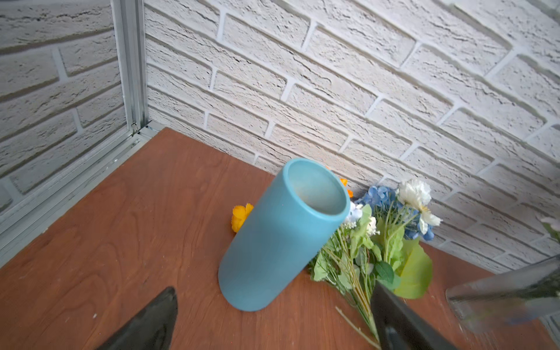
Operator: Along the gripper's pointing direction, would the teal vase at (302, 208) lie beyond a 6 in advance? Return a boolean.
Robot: false
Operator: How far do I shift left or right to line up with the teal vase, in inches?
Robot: 0.8 in to the right
